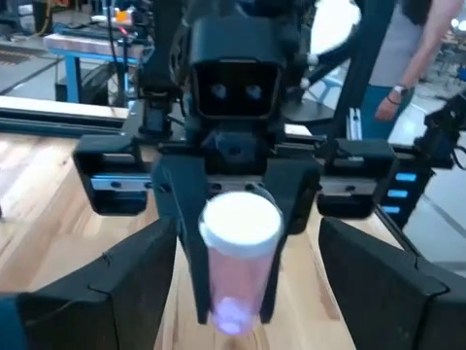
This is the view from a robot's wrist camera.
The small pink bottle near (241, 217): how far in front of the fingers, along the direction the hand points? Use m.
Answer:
0.005 metres
